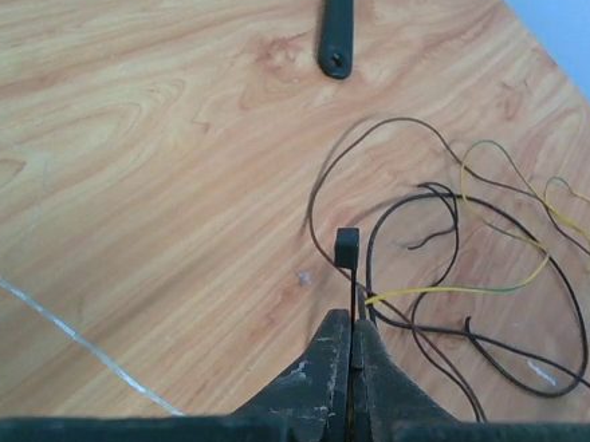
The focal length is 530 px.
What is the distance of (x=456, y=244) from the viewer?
1.075ft

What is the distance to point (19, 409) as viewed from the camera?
0.178m

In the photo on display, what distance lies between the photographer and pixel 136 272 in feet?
0.725

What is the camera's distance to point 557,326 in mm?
340

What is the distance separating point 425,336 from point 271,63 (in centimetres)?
18.6

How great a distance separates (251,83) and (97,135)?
0.099 metres

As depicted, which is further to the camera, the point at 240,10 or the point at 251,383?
the point at 240,10

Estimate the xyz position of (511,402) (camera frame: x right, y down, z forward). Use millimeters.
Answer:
(125, 105, 284)

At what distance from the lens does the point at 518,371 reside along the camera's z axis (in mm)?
299

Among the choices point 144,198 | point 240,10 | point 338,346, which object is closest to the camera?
point 338,346

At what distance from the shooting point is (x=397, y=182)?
33.0cm

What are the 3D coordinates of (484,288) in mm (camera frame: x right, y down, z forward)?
(121, 43, 322)

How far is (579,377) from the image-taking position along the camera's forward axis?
32.4cm

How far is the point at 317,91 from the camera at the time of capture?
335 mm

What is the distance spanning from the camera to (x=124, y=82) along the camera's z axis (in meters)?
0.266

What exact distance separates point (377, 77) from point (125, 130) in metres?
0.193

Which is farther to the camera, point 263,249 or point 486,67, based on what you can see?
point 486,67

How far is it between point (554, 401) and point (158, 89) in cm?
29.0

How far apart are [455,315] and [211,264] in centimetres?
14.8

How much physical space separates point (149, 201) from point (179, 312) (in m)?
0.053

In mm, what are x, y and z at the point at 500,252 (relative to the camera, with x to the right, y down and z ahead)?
(142, 21, 348)

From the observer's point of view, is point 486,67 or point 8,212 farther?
point 486,67

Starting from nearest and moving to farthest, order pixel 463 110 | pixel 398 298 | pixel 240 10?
1. pixel 398 298
2. pixel 240 10
3. pixel 463 110
